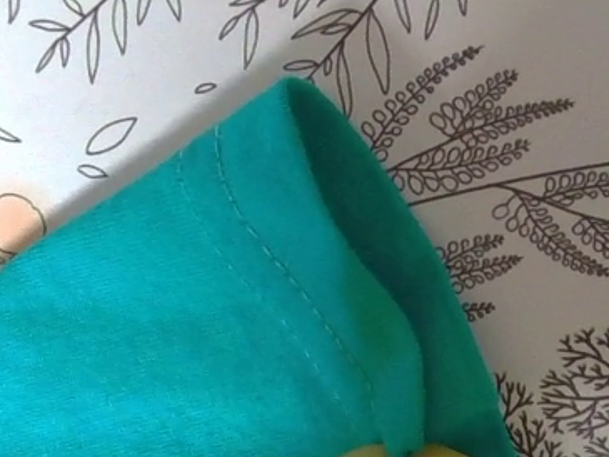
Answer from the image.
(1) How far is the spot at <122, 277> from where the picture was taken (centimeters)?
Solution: It's 10.0 cm away.
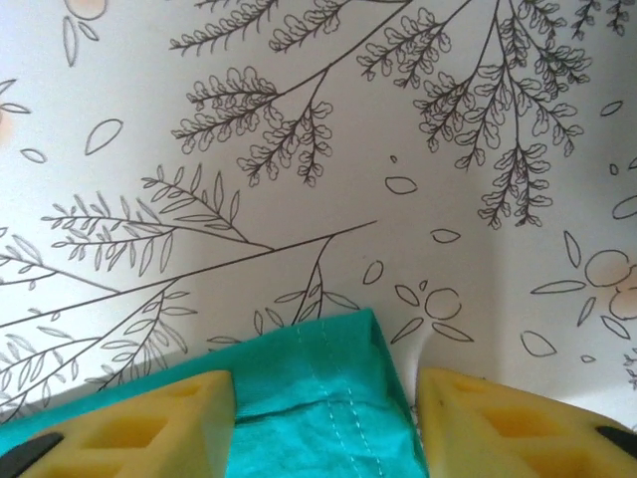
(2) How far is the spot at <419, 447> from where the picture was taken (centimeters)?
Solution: It's 9.2 cm away.
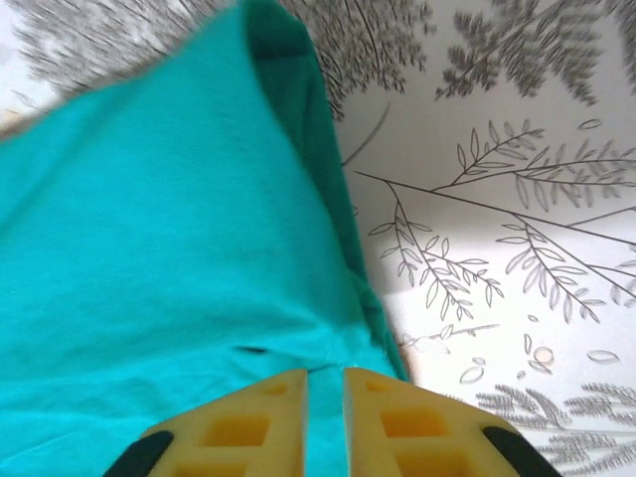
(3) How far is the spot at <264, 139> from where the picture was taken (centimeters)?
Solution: It's 10.4 cm away.
